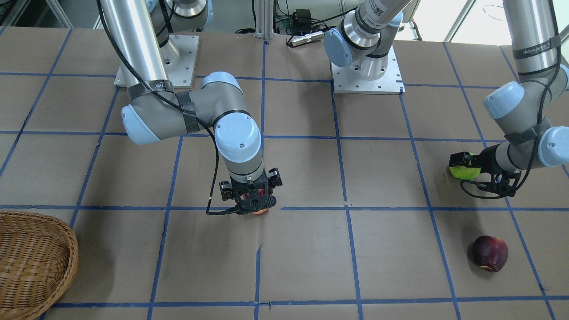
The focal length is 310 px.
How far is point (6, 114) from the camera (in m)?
0.96
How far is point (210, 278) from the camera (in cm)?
75.8
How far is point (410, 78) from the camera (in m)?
1.13
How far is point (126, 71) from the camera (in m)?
0.54
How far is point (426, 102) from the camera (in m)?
1.08
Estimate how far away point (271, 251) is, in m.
0.80
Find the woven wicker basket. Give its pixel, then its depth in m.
(39, 254), 0.747 m
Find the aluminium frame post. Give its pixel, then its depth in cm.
(264, 9), 109.0 cm
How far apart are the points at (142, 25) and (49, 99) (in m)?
0.69
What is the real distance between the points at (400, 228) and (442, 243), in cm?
11.5
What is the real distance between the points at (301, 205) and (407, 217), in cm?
29.6
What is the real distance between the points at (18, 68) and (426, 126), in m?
1.39
